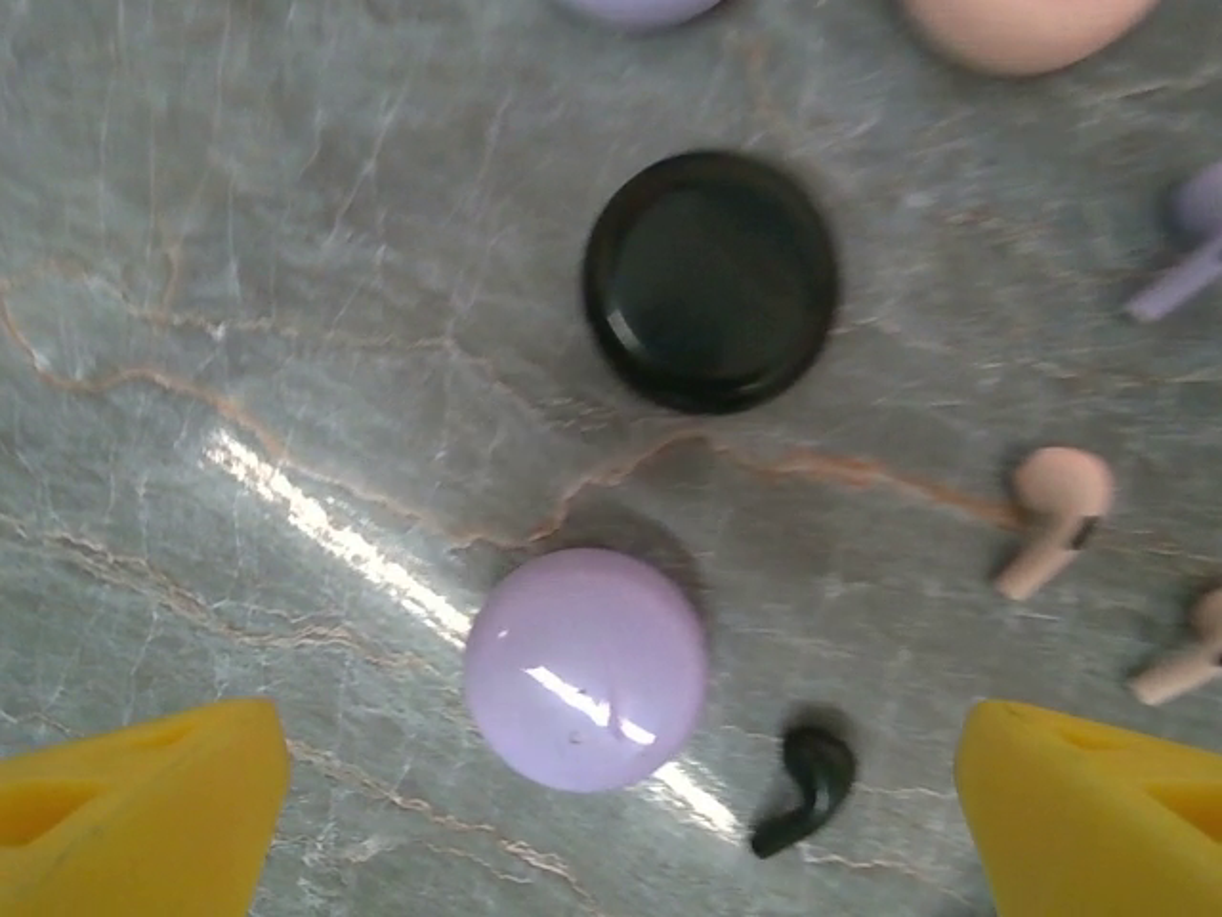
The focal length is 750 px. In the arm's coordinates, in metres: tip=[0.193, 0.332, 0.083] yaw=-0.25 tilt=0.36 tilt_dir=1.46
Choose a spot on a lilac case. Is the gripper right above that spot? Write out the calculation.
Lilac case: at (585, 669)
Going straight down, the gripper lands at: (635, 606)
Error right in the image ≈ -0.010 m
Error up in the image ≈ -0.012 m
Image right, in the arm's axes = (cos(yaw), sin(yaw)) = (cos(-0.25), sin(-0.25)) = (0.969, -0.247)
Image up, in the arm's axes = (-sin(yaw), cos(yaw)) = (0.247, 0.969)
Move = error right × image right + error up × image up = -0.010 × (0.969, -0.247) + (-0.012) × (0.247, 0.969) = (-0.013, -0.009) m
New position = tip + move = (0.193, 0.332) + (-0.013, -0.009) = (0.180, 0.323) m
Distance to move = √((-0.013)² + (-0.009)²) = 0.016 m
Lined up (within 0.02 m)? 0.016 < 0.02, so yes
